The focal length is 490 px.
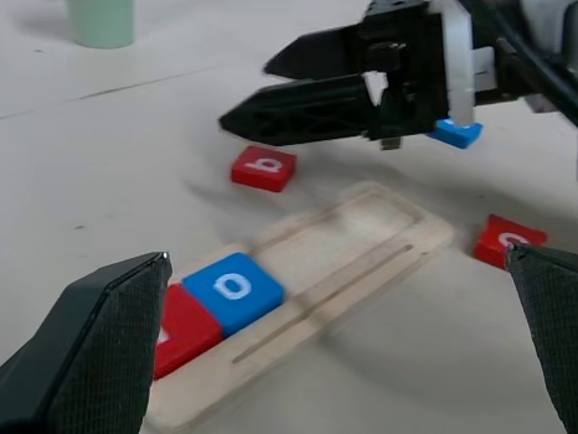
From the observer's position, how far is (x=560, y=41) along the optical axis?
19.6 cm

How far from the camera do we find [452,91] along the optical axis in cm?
21.1

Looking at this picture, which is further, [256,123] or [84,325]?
[256,123]

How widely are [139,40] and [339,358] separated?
376 millimetres

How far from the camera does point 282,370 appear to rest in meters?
0.176

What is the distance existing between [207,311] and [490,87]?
0.153 m

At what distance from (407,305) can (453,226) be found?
6.4cm

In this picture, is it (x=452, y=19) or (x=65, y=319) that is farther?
(x=452, y=19)

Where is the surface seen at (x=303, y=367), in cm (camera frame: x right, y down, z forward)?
(0.5, 5.6, 17.7)

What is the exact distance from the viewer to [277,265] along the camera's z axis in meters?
0.220

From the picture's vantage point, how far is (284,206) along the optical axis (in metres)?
0.261

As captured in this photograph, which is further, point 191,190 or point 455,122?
point 191,190

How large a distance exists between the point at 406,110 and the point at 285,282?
0.318 feet

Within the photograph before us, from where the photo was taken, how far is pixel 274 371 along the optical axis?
175 millimetres

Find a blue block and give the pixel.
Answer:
(454, 132)

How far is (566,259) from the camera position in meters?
0.085

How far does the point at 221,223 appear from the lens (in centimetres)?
24.4

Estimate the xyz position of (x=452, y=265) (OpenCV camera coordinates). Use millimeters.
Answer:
(79, 24, 233)
